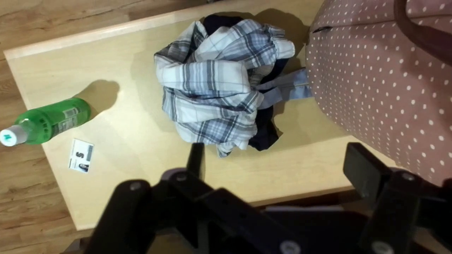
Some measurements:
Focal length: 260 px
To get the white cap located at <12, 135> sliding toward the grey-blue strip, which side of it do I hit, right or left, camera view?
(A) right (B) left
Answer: B
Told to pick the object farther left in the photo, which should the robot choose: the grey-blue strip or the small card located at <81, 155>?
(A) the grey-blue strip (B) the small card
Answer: B
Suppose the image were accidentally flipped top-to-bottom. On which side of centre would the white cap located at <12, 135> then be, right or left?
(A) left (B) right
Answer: A
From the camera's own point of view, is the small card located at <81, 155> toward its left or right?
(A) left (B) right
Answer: A
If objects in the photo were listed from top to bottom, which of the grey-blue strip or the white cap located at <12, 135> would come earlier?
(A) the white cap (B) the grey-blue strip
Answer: B
